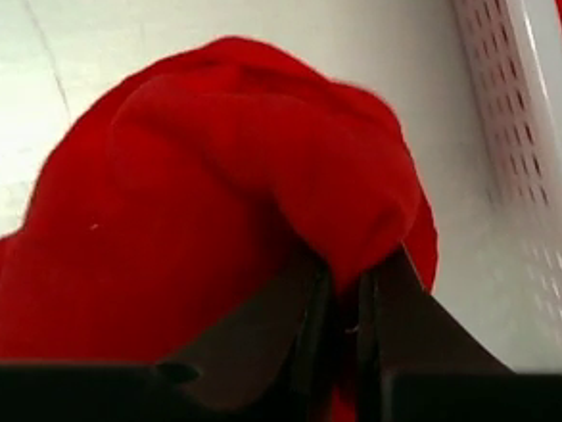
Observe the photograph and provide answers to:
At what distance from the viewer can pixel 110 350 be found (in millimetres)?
140

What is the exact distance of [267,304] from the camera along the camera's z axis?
0.100 metres

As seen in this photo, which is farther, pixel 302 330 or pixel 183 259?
pixel 183 259

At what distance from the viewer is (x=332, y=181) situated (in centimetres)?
12.1

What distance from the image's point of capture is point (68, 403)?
0.035 meters

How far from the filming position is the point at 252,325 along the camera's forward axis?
0.093 meters

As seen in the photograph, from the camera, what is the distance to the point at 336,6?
10.91 inches

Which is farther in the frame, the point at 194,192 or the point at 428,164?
the point at 428,164

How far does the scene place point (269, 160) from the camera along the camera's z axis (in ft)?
0.421

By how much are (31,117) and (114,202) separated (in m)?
0.122

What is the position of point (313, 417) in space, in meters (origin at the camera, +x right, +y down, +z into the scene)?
(0.004, 0.025, 0.094)

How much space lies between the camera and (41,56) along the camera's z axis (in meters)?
0.253

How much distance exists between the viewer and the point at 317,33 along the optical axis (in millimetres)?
275

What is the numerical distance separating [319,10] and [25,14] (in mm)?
100

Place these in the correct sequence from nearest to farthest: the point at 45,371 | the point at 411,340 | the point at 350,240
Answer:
1. the point at 45,371
2. the point at 411,340
3. the point at 350,240

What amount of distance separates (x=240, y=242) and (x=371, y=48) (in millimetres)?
165

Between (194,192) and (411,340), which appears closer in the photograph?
(411,340)

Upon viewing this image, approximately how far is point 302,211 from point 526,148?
133mm

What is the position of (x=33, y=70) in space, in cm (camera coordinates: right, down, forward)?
(-7.9, -4.6, 25.2)

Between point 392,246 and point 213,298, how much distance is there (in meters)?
0.036

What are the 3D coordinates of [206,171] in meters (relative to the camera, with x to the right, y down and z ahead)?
(-0.013, -0.007, 0.138)

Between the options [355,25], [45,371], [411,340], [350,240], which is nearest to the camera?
[45,371]
